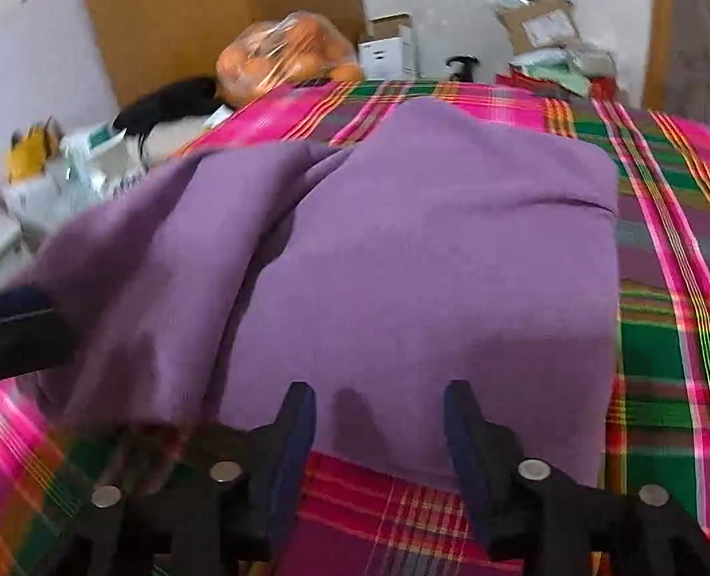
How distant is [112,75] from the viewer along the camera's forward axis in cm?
119.2

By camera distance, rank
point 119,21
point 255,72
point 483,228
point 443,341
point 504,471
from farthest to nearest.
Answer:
point 119,21, point 255,72, point 483,228, point 443,341, point 504,471

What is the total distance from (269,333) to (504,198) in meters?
0.12

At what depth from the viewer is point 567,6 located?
2.662 feet

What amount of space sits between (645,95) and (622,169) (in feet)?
3.44

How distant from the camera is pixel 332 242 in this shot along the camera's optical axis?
0.18 m

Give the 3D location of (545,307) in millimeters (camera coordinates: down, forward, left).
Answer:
(8, 143, -72)

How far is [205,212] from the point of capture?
20.4 cm

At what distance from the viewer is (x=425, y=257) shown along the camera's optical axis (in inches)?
6.40

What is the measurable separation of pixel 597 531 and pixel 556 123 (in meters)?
0.40

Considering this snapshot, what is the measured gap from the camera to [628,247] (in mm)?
220

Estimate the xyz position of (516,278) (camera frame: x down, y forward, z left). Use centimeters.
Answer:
(-0.3, 15.1, -6.3)

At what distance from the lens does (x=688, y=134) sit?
32.5 cm

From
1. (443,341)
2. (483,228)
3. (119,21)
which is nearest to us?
(443,341)

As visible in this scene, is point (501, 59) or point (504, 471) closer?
point (504, 471)

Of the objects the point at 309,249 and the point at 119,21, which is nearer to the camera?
the point at 309,249

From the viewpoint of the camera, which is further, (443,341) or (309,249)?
(309,249)

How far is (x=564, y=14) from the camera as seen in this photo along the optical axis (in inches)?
32.31

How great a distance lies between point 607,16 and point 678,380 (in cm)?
123.6

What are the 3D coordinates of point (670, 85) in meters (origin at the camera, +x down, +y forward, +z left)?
(-0.737, 1.014, -1.122)

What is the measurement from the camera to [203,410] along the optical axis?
174 millimetres

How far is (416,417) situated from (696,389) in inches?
5.71

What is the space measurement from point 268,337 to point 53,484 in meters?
0.16
